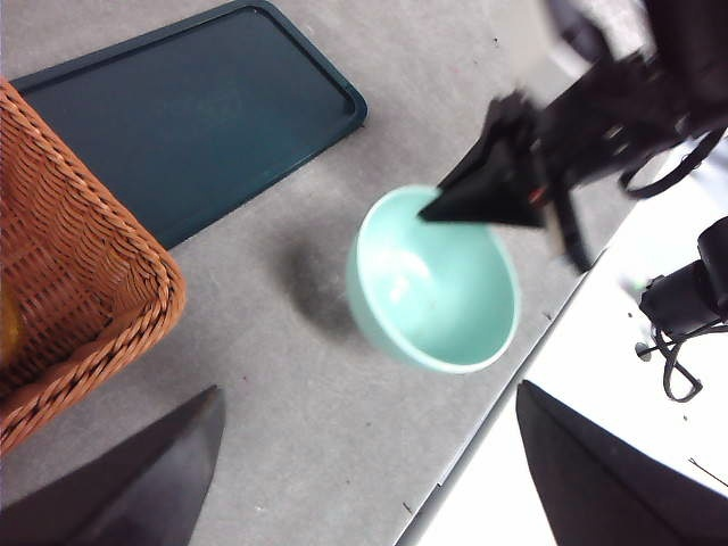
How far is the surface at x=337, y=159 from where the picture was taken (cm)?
45.8
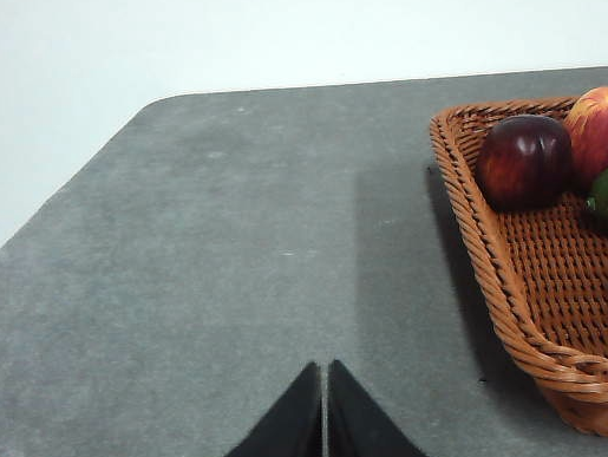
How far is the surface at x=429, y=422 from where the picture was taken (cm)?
24.2
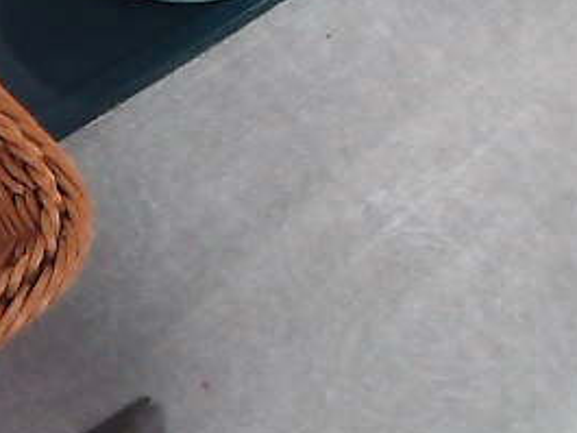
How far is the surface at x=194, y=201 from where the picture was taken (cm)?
38.6
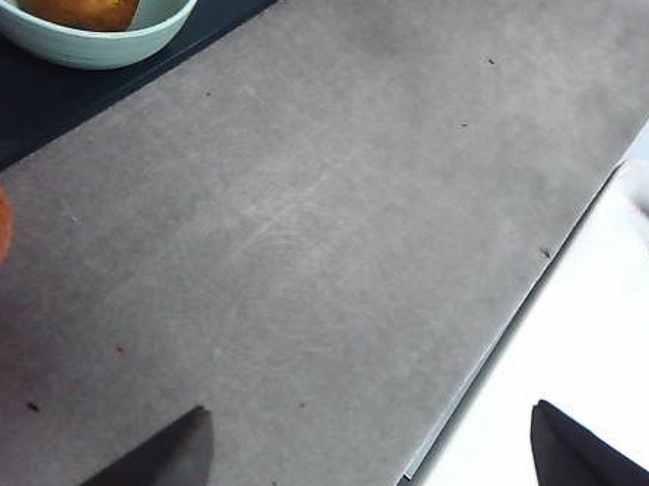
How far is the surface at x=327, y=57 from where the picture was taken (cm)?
44.7
